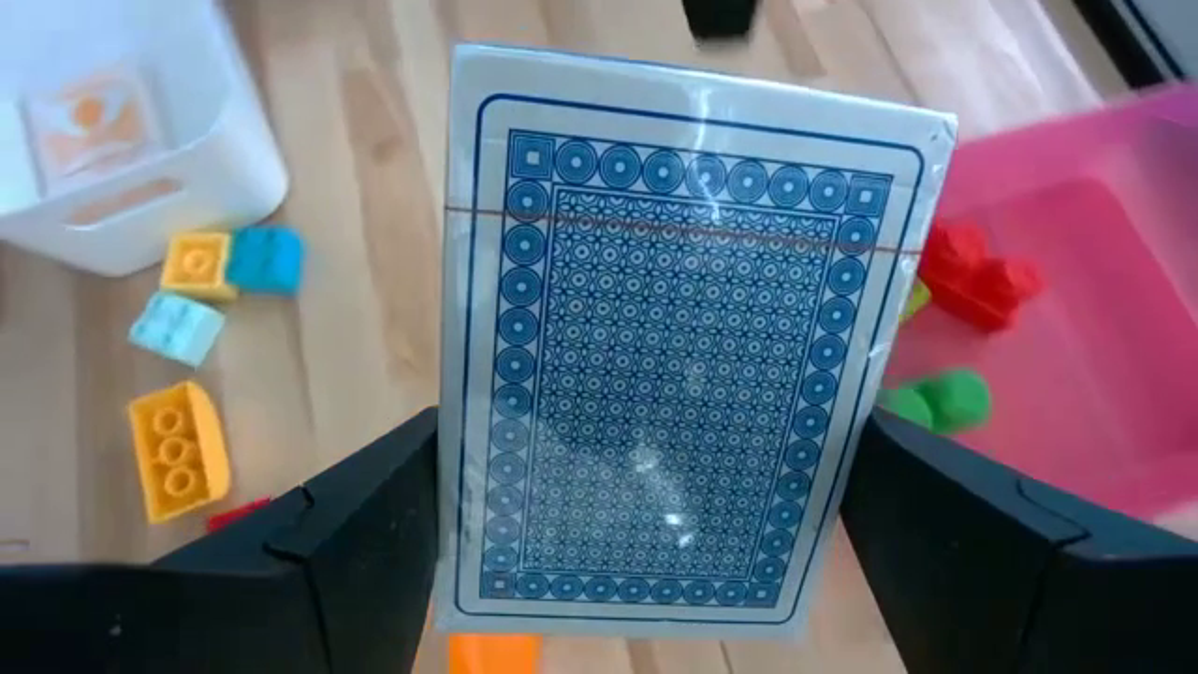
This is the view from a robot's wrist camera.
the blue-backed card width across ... 6.4 cm
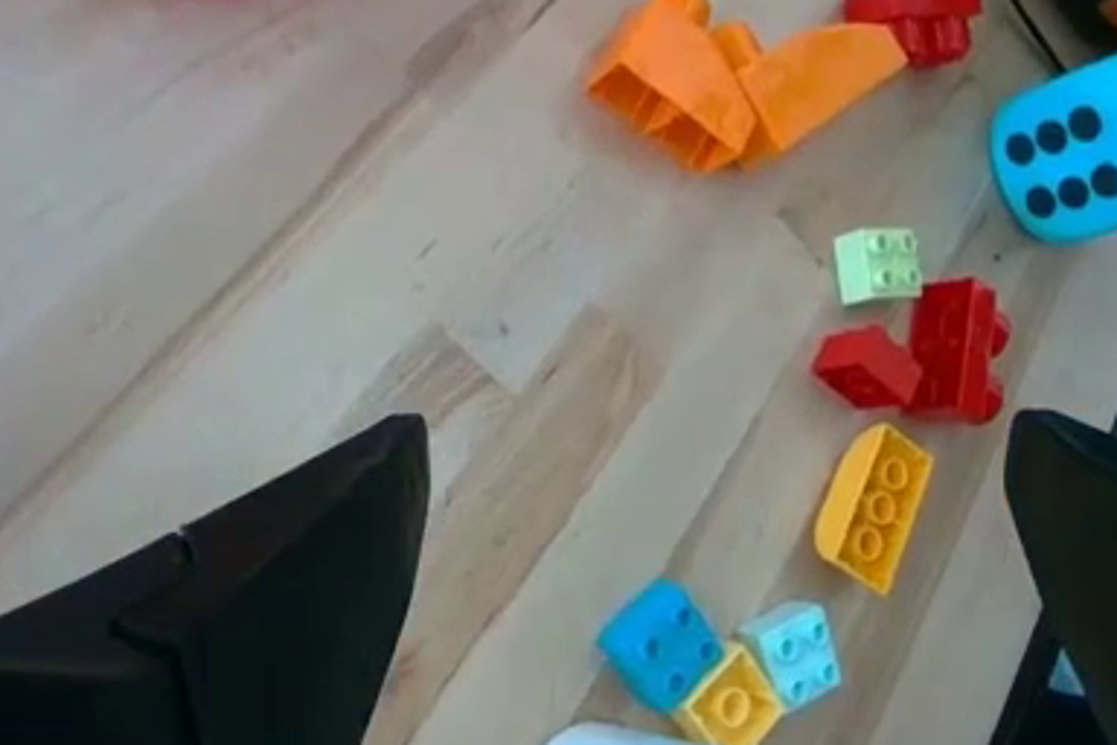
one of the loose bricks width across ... 4.0 cm
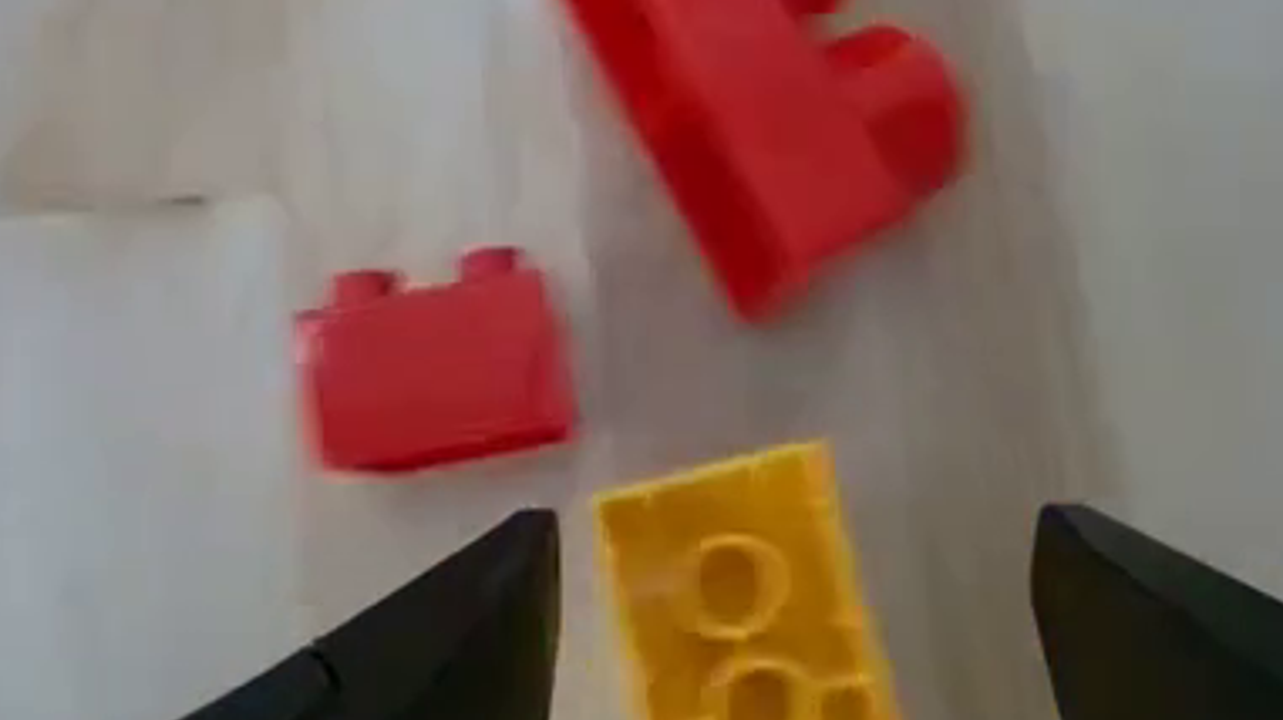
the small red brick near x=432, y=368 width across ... 2.1 cm
